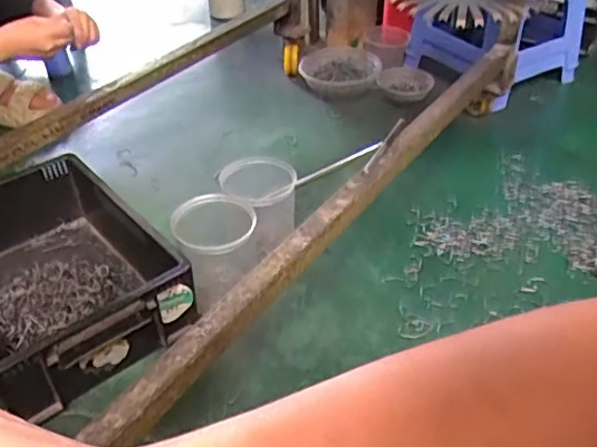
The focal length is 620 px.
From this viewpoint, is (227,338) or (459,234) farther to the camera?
(459,234)

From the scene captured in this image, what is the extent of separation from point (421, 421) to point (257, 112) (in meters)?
1.098

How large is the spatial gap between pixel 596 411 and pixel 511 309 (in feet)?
2.086

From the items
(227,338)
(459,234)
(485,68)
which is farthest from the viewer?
(485,68)

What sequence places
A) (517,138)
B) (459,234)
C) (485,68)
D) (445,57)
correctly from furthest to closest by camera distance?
(445,57), (517,138), (485,68), (459,234)

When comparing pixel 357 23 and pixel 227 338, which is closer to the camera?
pixel 227 338

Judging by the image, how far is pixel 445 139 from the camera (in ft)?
3.817

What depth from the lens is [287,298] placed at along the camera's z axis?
33.97 inches

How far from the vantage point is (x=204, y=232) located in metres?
0.829

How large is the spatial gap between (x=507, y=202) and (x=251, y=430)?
890 millimetres

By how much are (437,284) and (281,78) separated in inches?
26.36

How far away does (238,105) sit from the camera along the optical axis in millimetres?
1274

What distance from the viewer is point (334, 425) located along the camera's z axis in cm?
21.3

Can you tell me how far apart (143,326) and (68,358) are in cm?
8.8

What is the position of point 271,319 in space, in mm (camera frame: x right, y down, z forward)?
(-36, 127, 828)

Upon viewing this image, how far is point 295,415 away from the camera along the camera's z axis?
21.4 cm

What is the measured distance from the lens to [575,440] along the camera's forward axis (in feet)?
0.758

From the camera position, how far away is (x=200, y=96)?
128.6cm

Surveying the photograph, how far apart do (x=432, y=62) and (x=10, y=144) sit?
35.08 inches

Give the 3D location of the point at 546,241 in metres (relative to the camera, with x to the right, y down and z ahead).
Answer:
(0.374, 0.027, 0.941)

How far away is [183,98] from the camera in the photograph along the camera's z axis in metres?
1.291

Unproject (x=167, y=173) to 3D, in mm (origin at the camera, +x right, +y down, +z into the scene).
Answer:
(-236, -91, 1130)

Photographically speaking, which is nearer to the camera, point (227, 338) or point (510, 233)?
point (227, 338)
